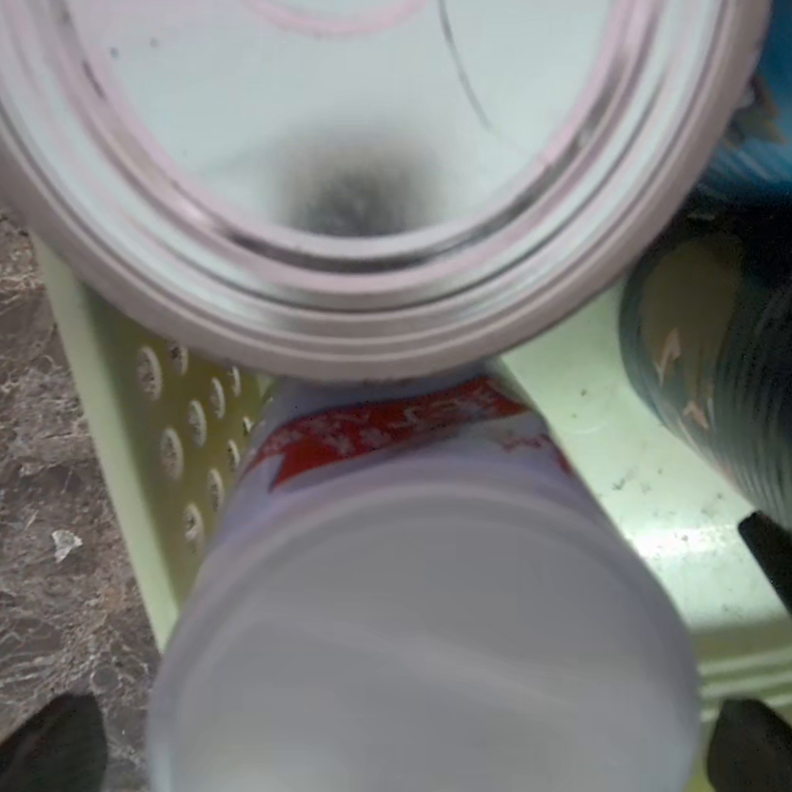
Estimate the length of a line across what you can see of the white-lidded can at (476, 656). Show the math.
Actual size ~ 6.1 cm
Opposite edges: (165, 656), (692, 656)
Size in the image = 692 - 165 = 527 px
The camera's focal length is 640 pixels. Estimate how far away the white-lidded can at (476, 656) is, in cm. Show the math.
Distance = focal length * actual size / size in the image = 640 * 6.1 / 527 = 7.4 cm
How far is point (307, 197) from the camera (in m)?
0.067
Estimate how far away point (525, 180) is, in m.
0.068
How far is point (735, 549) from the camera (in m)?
0.208
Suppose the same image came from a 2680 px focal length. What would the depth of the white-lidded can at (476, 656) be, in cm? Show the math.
Distance = focal length * actual size / size in the image = 2680 * 6.1 / 527 = 31.0 cm
